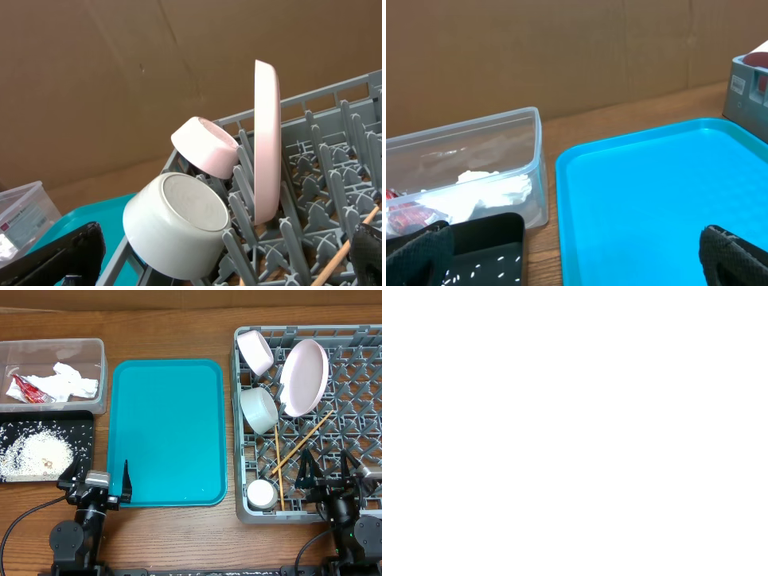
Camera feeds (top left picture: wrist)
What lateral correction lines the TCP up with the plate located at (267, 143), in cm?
3.3 cm right.
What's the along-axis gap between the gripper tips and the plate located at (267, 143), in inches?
4.8 in.
